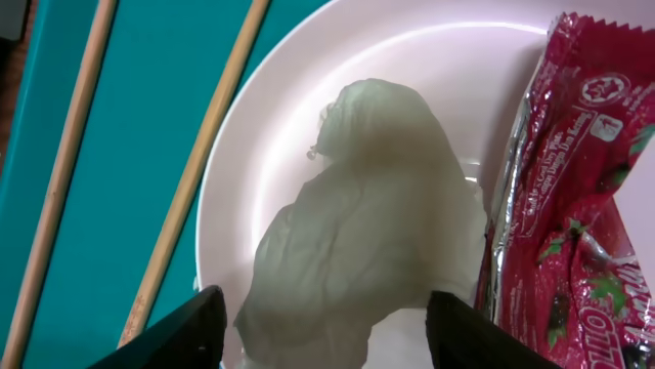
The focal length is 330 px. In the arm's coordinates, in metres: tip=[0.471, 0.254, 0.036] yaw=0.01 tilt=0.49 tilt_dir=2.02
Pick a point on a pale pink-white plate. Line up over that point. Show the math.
Pale pink-white plate: pixel (410, 62)
Where the gripper would land: (337, 285)
Error right in the image ≈ 0.025 m
Error up in the image ≈ 0.076 m
Image right, in the arm's axes = (cos(yaw), sin(yaw)) = (cos(0.01), sin(0.01)) = (1.000, 0.010)
Image up, in the arm's axes = (-sin(yaw), cos(yaw)) = (-0.010, 1.000)
Move = error right × image right + error up × image up = 0.025 × (1.000, 0.010) + 0.076 × (-0.010, 1.000) = (0.024, 0.076) m
Target = tip + move = (0.471, 0.254) + (0.024, 0.076) = (0.495, 0.330) m
Distance to move = √(0.024² + 0.076²) = 0.080 m
Lined up to begin with (within 0.02 m)? 0.080 ≥ 0.02, so no
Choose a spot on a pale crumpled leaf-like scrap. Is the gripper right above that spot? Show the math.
Pale crumpled leaf-like scrap: pixel (357, 214)
Where the gripper would land: (337, 285)
Error right in the image ≈ 0.007 m
Error up in the image ≈ 0.025 m
Image right, in the arm's axes = (cos(yaw), sin(yaw)) = (cos(0.01), sin(0.01)) = (1.000, 0.010)
Image up, in the arm's axes = (-sin(yaw), cos(yaw)) = (-0.010, 1.000)
Move = error right × image right + error up × image up = 0.007 × (1.000, 0.010) + 0.025 × (-0.010, 1.000) = (0.007, 0.025) m
Target = tip + move = (0.471, 0.254) + (0.007, 0.025) = (0.478, 0.279) m
Distance to move = √(0.007² + 0.025²) = 0.026 m
Lined up (within 0.02 m)? 0.026 ≥ 0.02, so no
